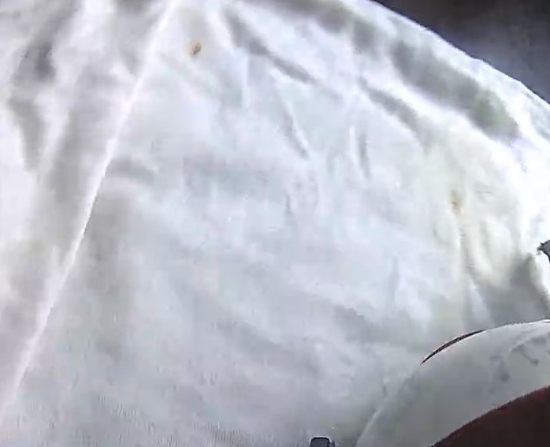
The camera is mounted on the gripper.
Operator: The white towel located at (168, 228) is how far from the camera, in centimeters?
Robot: That's 17.8 cm.
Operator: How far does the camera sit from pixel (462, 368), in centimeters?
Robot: It's about 11.0 cm away.
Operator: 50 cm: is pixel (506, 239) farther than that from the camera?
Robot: No
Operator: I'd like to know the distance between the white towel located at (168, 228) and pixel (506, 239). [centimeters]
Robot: Somewhere around 13.9 cm.
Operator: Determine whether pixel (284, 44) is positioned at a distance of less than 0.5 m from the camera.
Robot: Yes
